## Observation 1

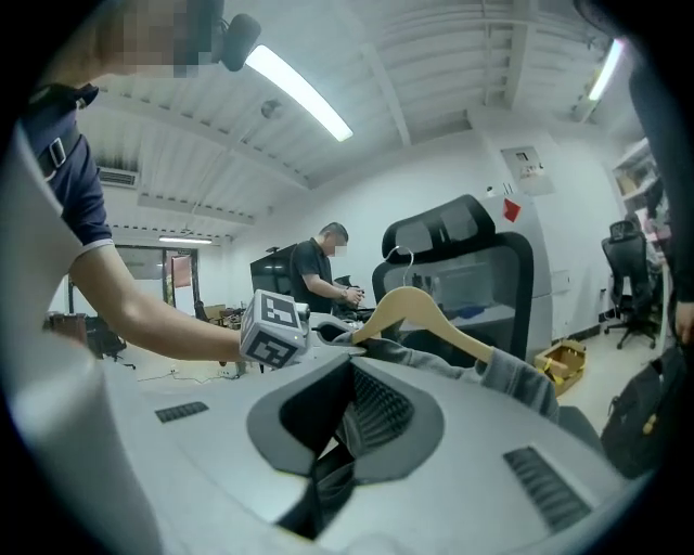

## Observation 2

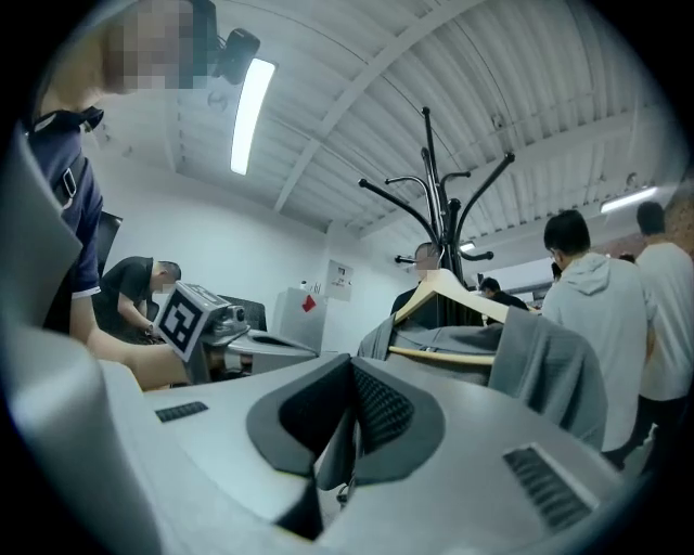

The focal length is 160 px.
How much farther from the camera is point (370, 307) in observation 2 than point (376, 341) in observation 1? 8.7 feet
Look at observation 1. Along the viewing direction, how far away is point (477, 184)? About 4.7 feet
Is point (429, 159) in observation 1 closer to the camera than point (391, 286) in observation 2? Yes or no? Yes
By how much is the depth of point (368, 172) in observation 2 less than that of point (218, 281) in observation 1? 6.6 feet
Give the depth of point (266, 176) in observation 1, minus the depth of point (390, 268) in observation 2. -4.4 feet
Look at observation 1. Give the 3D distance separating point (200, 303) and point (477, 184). About 16.4 feet
